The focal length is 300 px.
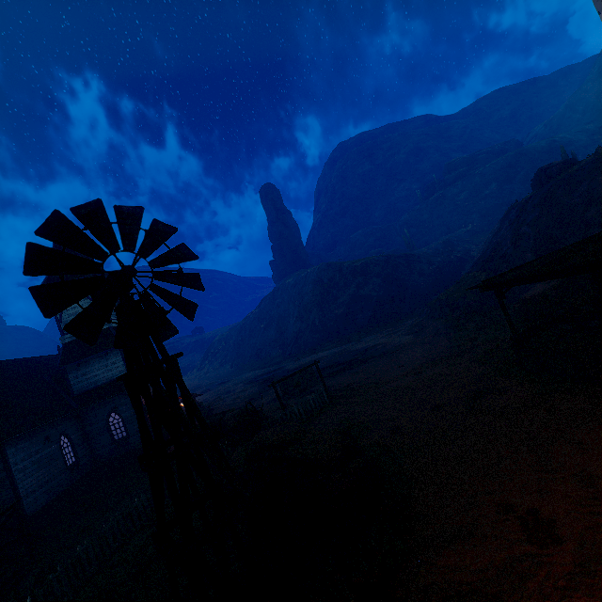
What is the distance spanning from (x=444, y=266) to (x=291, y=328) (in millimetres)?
26748

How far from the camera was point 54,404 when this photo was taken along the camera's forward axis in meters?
19.1

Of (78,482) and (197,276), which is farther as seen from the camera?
(78,482)

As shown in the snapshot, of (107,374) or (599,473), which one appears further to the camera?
(107,374)

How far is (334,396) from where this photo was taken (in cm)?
1731

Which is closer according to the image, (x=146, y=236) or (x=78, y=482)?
(x=146, y=236)

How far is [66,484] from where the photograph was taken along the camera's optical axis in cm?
1741

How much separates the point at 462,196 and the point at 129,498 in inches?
2803

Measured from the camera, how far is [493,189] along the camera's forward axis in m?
57.9

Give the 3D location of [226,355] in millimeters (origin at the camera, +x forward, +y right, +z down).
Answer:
(65438, -16257, 11758)

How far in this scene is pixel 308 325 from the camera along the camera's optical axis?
47656mm

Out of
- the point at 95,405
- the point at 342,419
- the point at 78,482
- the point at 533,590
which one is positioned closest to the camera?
the point at 533,590

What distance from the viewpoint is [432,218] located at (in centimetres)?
6812

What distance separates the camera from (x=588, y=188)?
22156 millimetres

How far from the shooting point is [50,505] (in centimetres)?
1606

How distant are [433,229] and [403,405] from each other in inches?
2488

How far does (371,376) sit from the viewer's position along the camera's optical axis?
1897 centimetres

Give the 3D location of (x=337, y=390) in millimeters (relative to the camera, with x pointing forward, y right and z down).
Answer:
(18797, 2261, 5610)

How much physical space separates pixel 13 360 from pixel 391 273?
140ft

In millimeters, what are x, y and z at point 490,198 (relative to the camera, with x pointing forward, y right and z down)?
(57531, 36227, -19507)

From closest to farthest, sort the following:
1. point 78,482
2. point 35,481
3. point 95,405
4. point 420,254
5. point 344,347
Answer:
point 35,481 < point 78,482 < point 95,405 < point 344,347 < point 420,254

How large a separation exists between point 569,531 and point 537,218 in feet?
90.5

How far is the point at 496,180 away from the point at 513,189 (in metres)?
4.52
